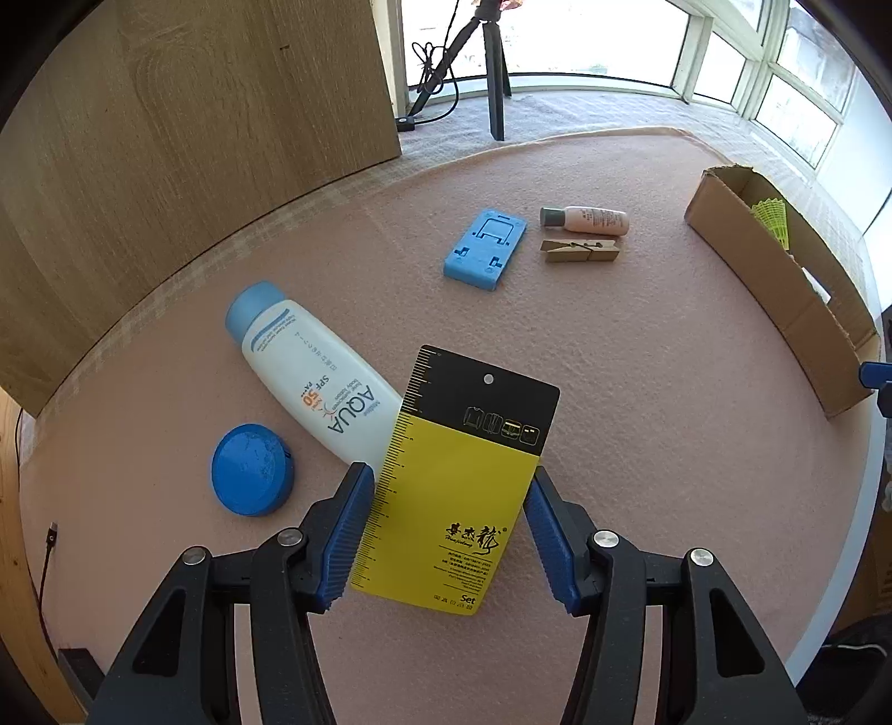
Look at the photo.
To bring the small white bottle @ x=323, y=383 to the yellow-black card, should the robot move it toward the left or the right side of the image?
right

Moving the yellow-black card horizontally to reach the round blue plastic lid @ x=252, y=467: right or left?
left

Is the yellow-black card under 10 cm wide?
yep

